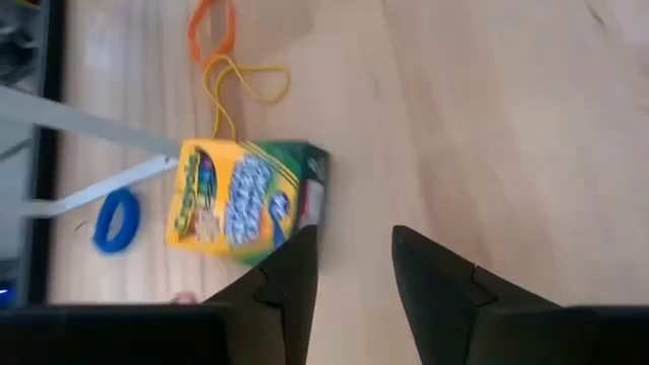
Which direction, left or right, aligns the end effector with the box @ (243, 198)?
left
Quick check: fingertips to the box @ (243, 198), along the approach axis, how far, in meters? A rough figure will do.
0.07
